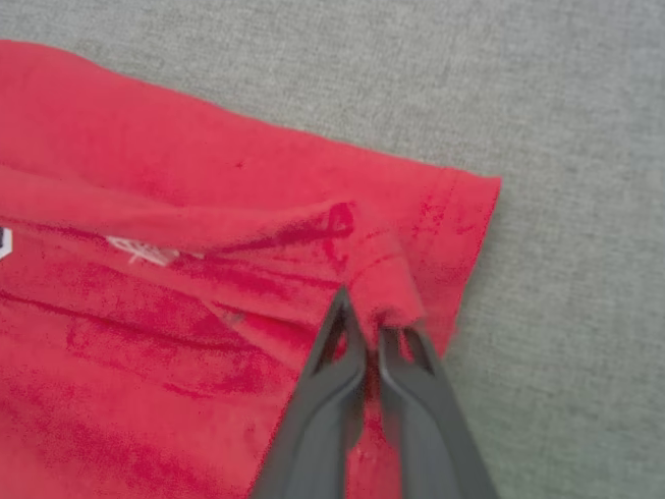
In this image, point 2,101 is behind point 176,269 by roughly 0.028 m.
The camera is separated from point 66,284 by 0.165 m.
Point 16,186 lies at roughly 0.166 m from the camera.
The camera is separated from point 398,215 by 0.148 m.
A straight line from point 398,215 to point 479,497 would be 0.098 m long.
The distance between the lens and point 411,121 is 0.164 m.
